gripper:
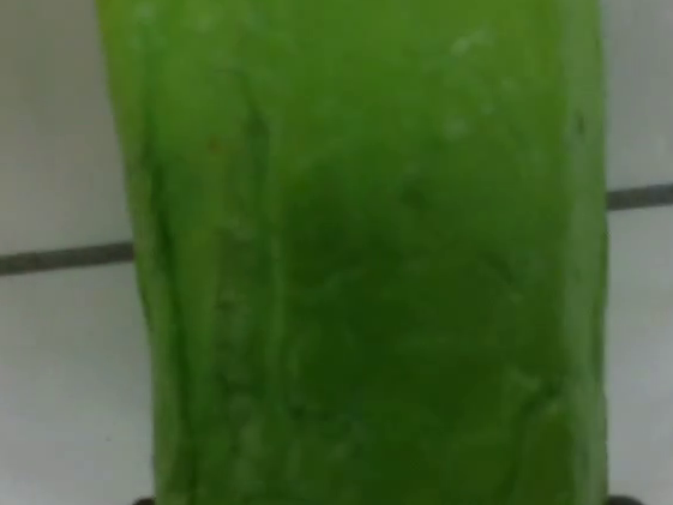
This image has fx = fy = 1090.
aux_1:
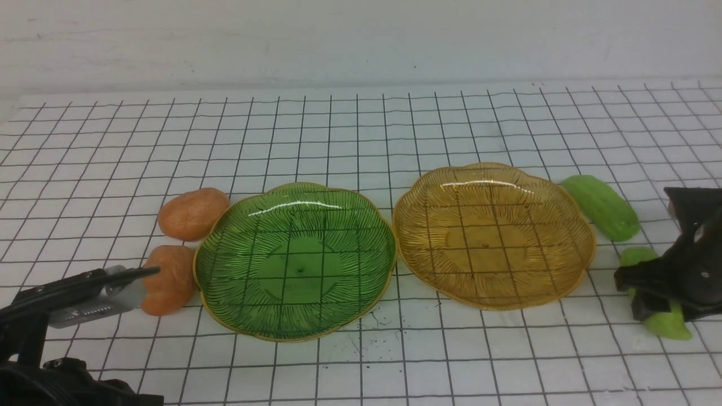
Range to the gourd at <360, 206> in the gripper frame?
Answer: roughly 8.5 centimeters
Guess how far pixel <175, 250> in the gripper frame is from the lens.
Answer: roughly 8.7 centimeters
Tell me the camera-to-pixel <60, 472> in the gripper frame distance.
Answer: roughly 13.6 centimeters
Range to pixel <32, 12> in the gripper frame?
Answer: roughly 12.9 centimeters
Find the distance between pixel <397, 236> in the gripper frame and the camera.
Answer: roughly 8.5 centimeters
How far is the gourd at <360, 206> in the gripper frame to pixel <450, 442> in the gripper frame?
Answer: roughly 2.1 centimeters
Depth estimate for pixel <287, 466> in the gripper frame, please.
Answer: roughly 8.8 centimeters
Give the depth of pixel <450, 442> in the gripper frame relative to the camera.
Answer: roughly 8.8 centimeters
